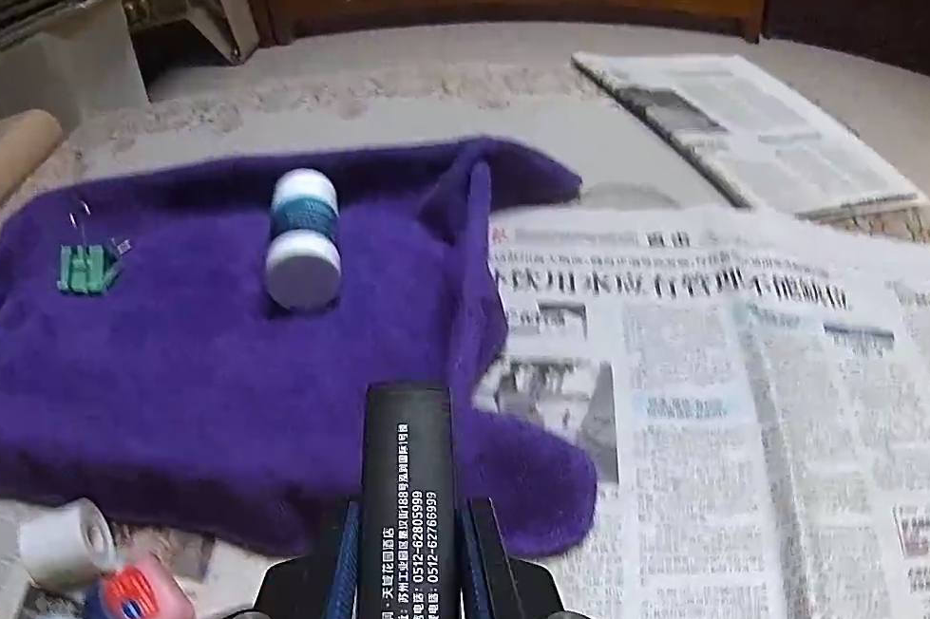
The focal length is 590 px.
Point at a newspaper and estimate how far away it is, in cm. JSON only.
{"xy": [825, 384], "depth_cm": 21.6}
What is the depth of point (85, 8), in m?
0.991
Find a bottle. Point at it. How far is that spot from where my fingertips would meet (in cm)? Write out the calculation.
Where the fingertips would meet: at (412, 529), depth ~ 12.9 cm
Bottle: at (304, 252), depth ~ 25.7 cm
Ahead = object depth - fingertip depth = 25.7 - 12.9 = 12.8 cm
Right of the fingertips ~ -4.7 cm
Down from the fingertips ~ -8.9 cm
Total distance = sqrt(ahead**2 + right**2 + down**2) = sqrt(12.8**2 + (-4.7)**2 + (-8.9)**2) = 16.3 cm
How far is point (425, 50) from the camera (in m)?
1.636
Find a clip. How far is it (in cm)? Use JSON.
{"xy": [84, 268], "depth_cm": 31.9}
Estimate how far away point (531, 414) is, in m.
0.232
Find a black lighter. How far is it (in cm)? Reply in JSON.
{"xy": [404, 536], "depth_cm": 10.6}
